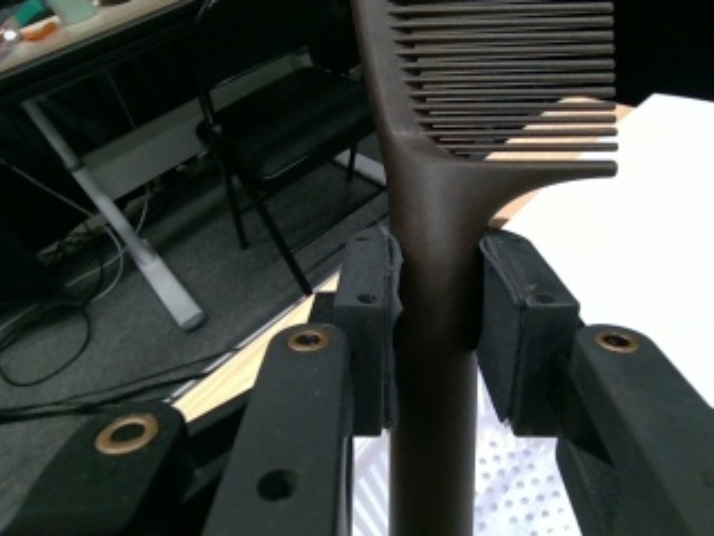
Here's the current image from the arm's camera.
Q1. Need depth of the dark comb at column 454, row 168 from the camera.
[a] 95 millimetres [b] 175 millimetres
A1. [a] 95 millimetres

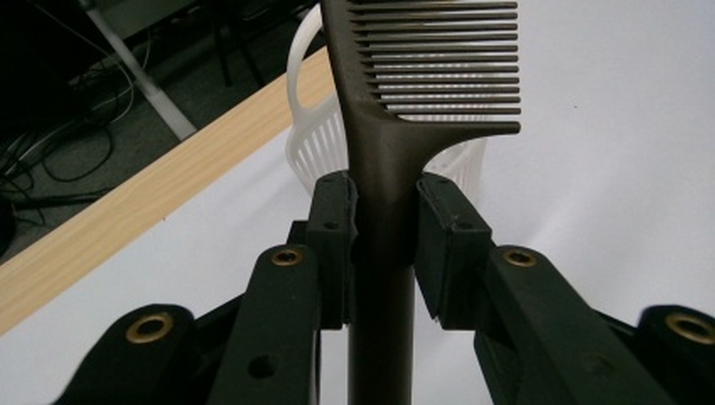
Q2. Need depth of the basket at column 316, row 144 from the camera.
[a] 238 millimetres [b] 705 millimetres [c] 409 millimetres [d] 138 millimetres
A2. [a] 238 millimetres

